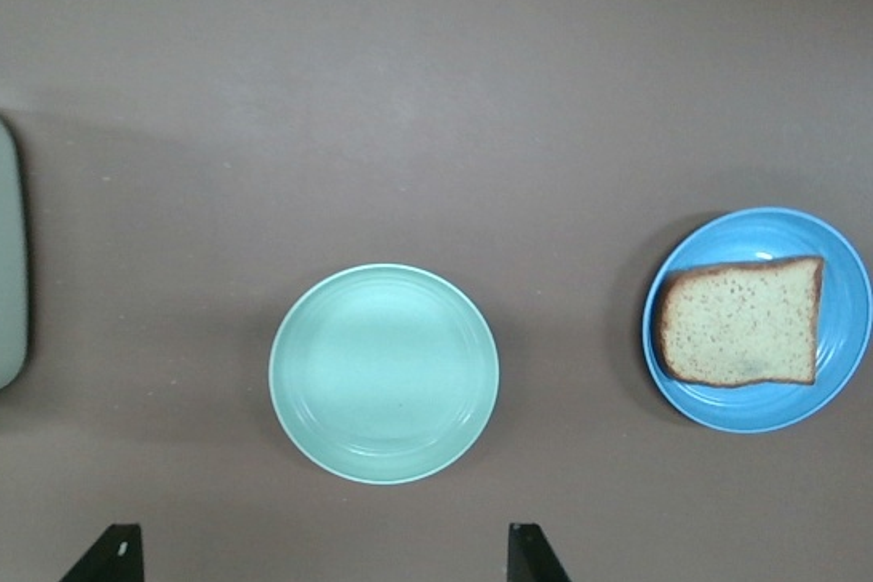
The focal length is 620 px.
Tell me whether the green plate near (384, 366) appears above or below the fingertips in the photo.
Above.

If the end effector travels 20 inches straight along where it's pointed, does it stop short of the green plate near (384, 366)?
No.

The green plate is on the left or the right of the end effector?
Right.

